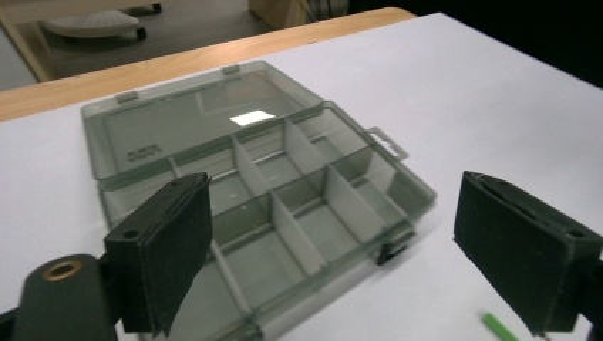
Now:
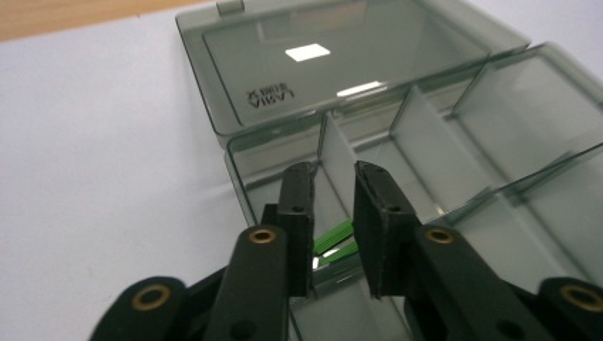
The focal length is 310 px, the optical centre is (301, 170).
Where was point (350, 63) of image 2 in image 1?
[213, 126]
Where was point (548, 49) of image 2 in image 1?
[329, 104]
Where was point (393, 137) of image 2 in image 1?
[237, 172]
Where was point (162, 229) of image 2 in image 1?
[55, 253]
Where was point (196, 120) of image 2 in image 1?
[92, 176]
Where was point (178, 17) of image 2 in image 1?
[85, 107]
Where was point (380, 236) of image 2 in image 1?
on the gripper
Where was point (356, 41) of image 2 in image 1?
[220, 112]
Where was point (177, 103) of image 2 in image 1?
[78, 166]
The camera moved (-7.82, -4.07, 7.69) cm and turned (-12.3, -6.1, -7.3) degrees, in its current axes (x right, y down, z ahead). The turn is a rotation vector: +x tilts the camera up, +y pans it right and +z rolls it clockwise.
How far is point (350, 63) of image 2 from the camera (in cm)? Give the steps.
Match in image 1: (213, 126)
Lens distortion: small
With the camera's turn undone = (213, 126) rotated by (12.3, 6.1, 7.3) degrees = (254, 48)
Parallax in x = 254 − 350 = -96 px
Pixels from centre = 254 − 301 = -47 px
Depth = (focal length × move right − pixels from centre × move ahead) / parallax = (310 × (-7.82) − (-47) × 7.69) / (-96) = (-2424.2 − (-361.43)) / (-96) = -2062.77 / (-96) = 21.5 cm
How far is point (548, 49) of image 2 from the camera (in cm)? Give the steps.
Match in image 1: (329, 104)
Lens distortion: small
With the camera's turn undone = (329, 104) rotated by (12.3, 6.1, 7.3) degrees = (380, 35)
Parallax in x = 380 − 548 = -168 px
Pixels from centre = 380 − 301 = 79 px
Depth = (focal length × move right − pixels from centre × move ahead) / parallax = (310 × (-7.82) − 79 × 7.69) / (-168) = (-2424.2 − 607.51) / (-168) = -3031.71 / (-168) = 18.0 cm
